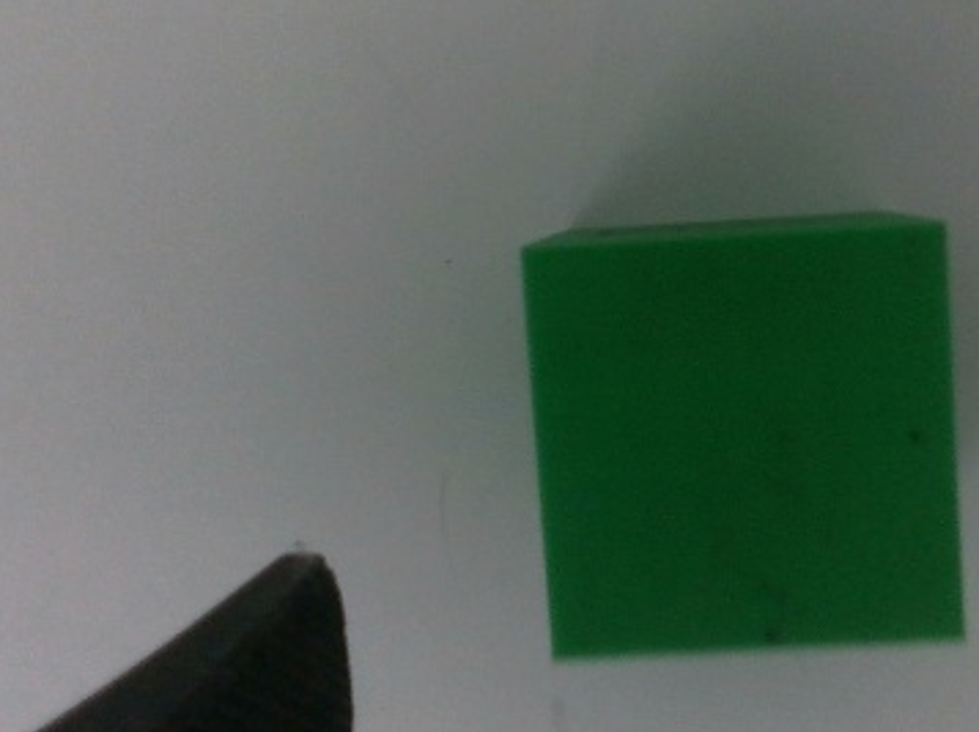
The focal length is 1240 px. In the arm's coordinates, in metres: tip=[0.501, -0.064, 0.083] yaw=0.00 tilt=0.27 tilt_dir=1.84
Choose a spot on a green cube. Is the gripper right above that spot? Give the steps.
Green cube: at (744, 440)
Spot straight below the gripper: (730, 565)
Error right in the picture: about 0.002 m
Error up in the picture: about 0.016 m
Picture right, in the arm's axes = (cos(yaw), sin(yaw)) = (cos(0.00), sin(0.00)) = (1.000, 0.000)
Picture up, in the arm's axes = (-sin(yaw), cos(yaw)) = (0.000, 1.000)
Move = error right * picture right + error up * picture up = 0.002 * (1.000, 0.000) + 0.016 * (0.000, 1.000) = (0.002, 0.016) m
Goal = tip + move = (0.501, -0.064) + (0.002, 0.016) = (0.503, -0.048) m
Length of the move = sqrt(0.002^2 + 0.016^2) = 0.016 m
Lined up (within 0.02 m)? 0.016 < 0.02, so yes
